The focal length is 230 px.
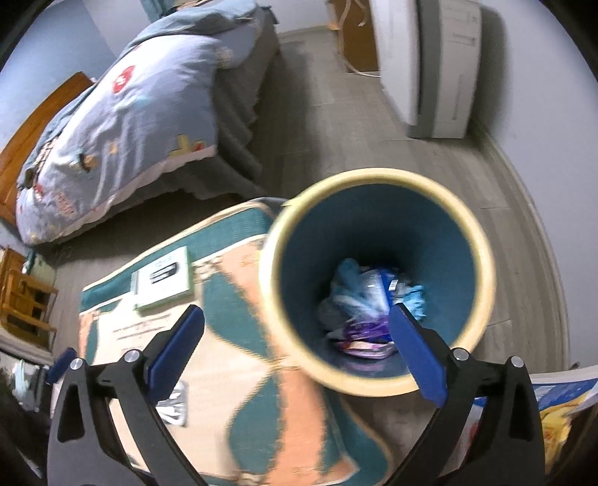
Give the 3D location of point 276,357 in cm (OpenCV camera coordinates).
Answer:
(-2.2, 12.2, 22.8)

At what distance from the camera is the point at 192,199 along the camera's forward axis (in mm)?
747

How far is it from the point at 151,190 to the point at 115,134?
21.8 cm

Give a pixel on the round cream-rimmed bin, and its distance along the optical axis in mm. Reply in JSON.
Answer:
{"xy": [378, 280], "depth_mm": 389}

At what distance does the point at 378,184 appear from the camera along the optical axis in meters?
0.278

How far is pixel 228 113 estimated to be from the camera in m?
0.502

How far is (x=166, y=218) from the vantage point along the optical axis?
742 millimetres

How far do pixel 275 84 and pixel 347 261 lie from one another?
3.810 feet

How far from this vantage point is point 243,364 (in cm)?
23.5

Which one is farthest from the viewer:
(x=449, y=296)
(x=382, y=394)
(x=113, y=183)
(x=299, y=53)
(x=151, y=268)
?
(x=299, y=53)

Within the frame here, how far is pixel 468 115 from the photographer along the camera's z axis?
0.502 meters

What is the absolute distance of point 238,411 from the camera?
20.9 centimetres

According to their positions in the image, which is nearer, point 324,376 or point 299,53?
point 324,376

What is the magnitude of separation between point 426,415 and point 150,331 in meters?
0.532

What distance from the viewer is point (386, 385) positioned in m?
0.165

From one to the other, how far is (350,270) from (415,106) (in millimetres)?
546

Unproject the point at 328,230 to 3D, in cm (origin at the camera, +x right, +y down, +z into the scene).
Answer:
(4.7, -2.1, 32.8)

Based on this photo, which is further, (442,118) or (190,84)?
(442,118)
